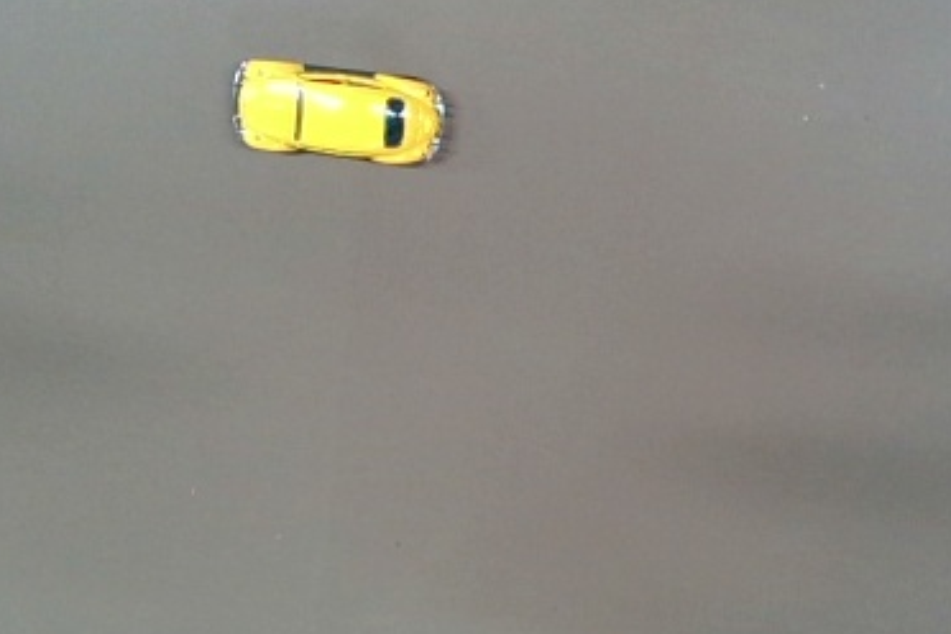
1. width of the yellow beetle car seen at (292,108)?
approximately 4.4cm
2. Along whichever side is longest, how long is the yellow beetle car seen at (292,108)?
approximately 11.2cm
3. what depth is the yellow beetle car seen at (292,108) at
approximately 51.1cm
